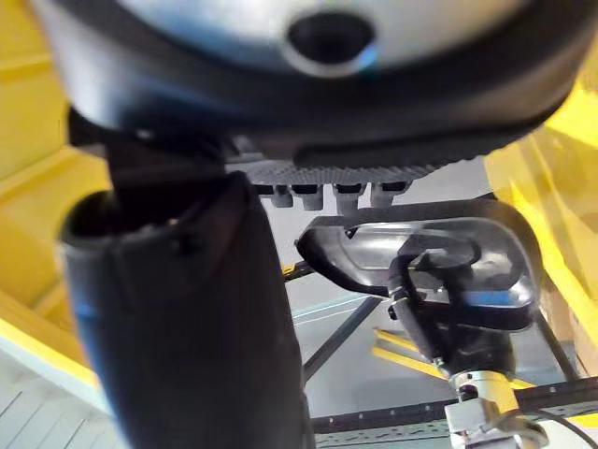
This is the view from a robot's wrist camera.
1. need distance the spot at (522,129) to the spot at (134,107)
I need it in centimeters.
approx 7.9 centimeters
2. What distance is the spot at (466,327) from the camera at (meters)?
Around 0.274 meters.
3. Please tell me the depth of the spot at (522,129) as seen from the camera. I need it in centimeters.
About 6.1 centimeters from the camera.
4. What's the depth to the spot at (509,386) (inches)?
Approximately 10.1 inches.
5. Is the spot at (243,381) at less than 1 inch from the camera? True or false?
false
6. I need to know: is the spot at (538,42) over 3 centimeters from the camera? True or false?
true
